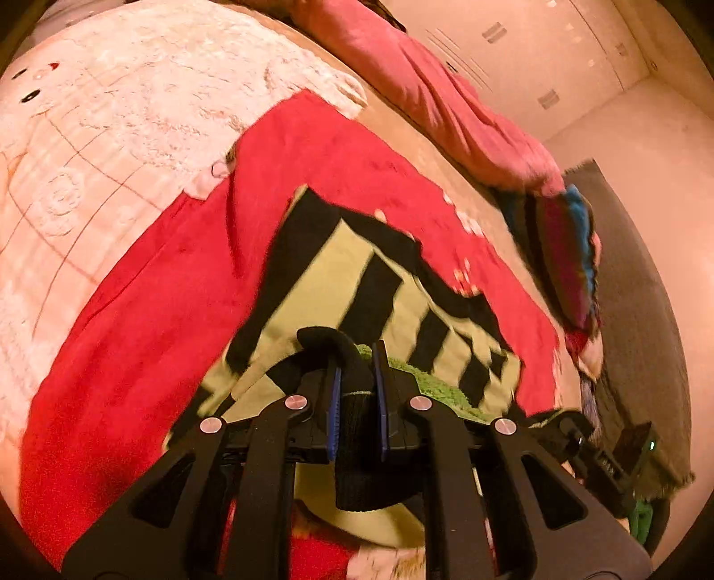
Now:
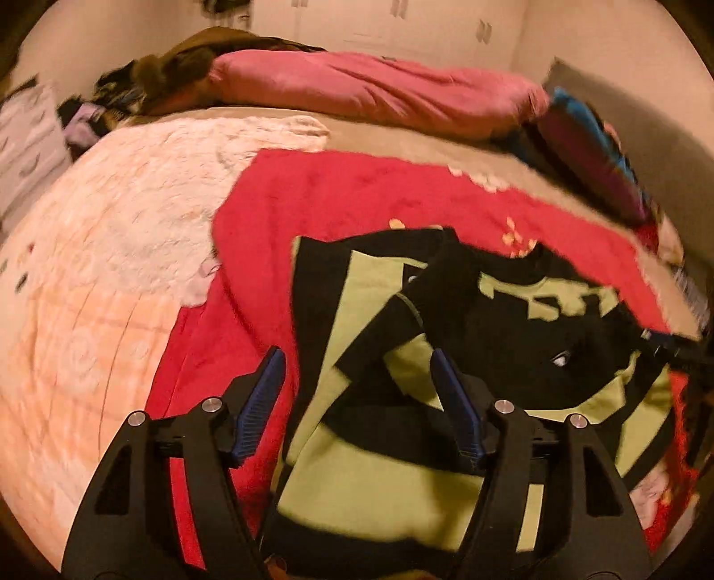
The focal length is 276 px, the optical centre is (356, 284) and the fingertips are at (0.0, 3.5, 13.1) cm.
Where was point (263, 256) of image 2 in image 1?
[269, 186]
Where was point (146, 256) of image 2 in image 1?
[164, 130]
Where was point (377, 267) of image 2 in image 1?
[353, 242]
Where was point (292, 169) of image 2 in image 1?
[322, 122]
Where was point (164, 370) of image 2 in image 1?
[144, 242]
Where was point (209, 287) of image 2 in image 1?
[214, 189]
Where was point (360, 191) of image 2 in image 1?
[366, 172]
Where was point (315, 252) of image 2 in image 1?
[312, 205]
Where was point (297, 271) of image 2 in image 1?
[292, 213]
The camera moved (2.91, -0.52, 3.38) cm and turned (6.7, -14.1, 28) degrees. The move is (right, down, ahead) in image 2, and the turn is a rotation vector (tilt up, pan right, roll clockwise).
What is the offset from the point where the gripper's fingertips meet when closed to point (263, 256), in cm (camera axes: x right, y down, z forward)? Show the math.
Match in image 1: (269, 186)
Lens distortion: too large to triangulate
Estimated depth ≈ 20.6 cm
Right of the camera ≈ -7.3 cm
Down from the camera ≈ -2.2 cm
From the fingertips = (right, down, depth) - fingertips = (-7.3, -2.2, 20.6) - (0.0, 3.5, 13.1) = (-7.3, -5.7, 7.5) cm
If I closed now, would that point be between the fingertips? no
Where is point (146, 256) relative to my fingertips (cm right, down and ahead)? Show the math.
Match in image 1: (164, 130)
Lens distortion: too large to triangulate
Estimated depth ≈ 21.8 cm
Right of the camera ≈ -21.3 cm
Down from the camera ≈ -2.9 cm
From the fingertips = (right, down, depth) - fingertips = (-21.3, -2.9, 21.8) - (0.0, 3.5, 13.1) = (-21.3, -6.4, 8.7) cm
If I closed now, would that point be between the fingertips? no
